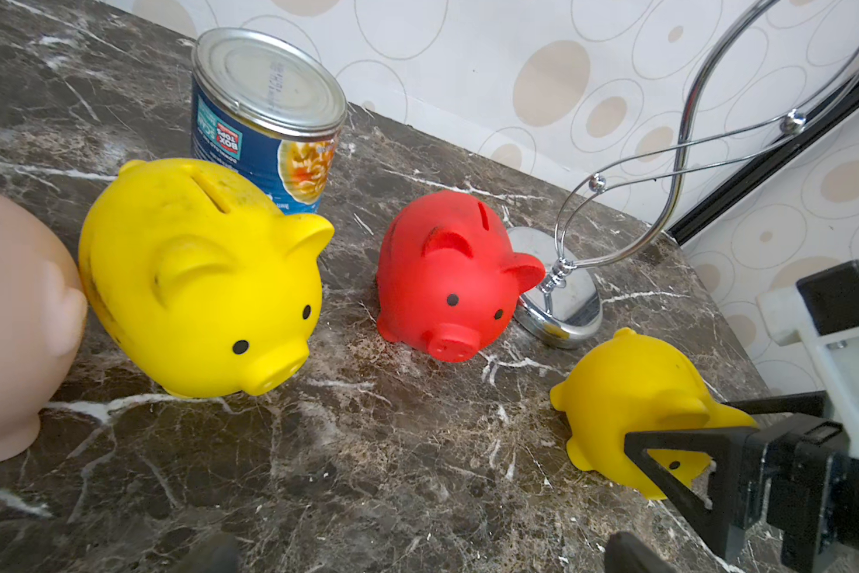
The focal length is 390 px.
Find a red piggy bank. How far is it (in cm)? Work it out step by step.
Pixel: (451, 274)
Edges: (397, 341), (495, 214)
Size in pixels = sqrt((495 - 397)**2 + (341 - 214)**2) = 160 px
Actual size ~ 10.8 cm
Depth = focal length * actual size / size in pixels = 390 * 10.8 / 160 = 26.3 cm
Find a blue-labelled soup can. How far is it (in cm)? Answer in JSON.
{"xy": [268, 99], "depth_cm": 21.5}
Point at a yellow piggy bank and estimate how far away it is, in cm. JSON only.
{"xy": [198, 264], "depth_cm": 14.8}
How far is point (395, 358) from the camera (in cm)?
30.5
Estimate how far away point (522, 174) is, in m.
0.578
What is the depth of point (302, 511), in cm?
22.2
